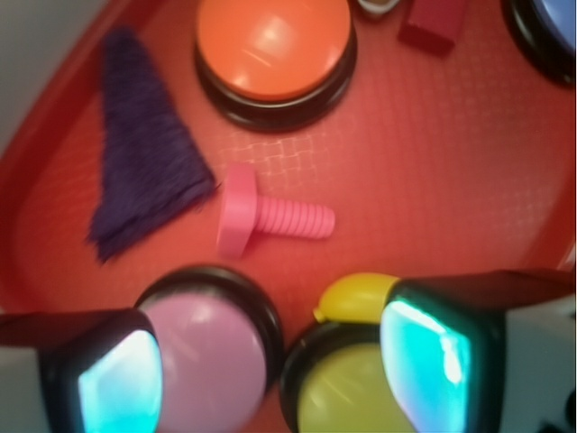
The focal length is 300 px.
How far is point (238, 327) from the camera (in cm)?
14.0
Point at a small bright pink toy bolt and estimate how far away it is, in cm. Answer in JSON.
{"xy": [247, 211], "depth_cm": 13.0}
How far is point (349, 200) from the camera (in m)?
0.163
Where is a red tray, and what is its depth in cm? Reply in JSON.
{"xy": [442, 162], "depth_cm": 16.2}
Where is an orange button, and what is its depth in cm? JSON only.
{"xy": [271, 50], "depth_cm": 12.9}
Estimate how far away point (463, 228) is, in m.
0.163
